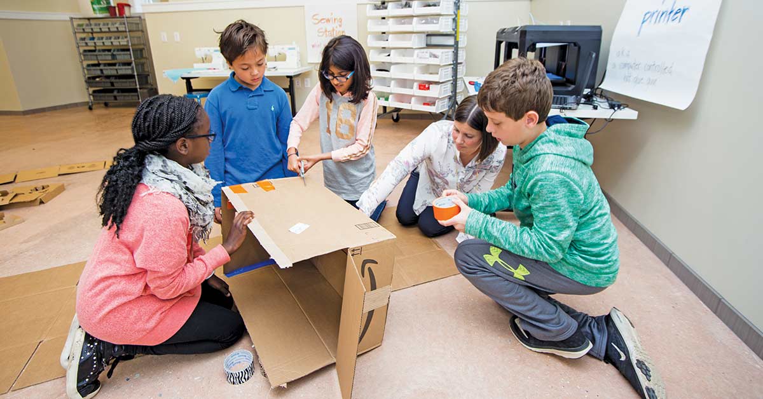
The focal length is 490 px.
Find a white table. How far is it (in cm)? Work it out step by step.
Location: (575, 113)
Endpoints: (464, 82), (636, 117)
Apparent size = sqrt((636 - 464)^2 + (117 - 82)^2) = 176 px
True size: about 93.3 cm
Depth = focal length * true size / apparent size = 490 * 93.3 / 176 = 259.8 cm
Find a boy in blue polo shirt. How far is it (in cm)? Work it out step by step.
Location: (245, 114)
Endpoints: (218, 221), (247, 23)
Apparent size = sqrt((247 - 218)^2 + (221 - 23)^2) = 200 px
True size: about 93.7 cm
Depth = focal length * true size / apparent size = 490 * 93.7 / 200 = 229.6 cm
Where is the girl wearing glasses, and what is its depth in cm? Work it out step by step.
Location: (339, 122)
Endpoints: (339, 36), (344, 199)
Apparent size = sqrt((344 - 339)^2 + (199 - 36)^2) = 163 px
True size: about 80.7 cm
Depth = focal length * true size / apparent size = 490 * 80.7 / 163 = 242.6 cm
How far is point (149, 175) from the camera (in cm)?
151.6
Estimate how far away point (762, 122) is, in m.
1.843
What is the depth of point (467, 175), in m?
2.403
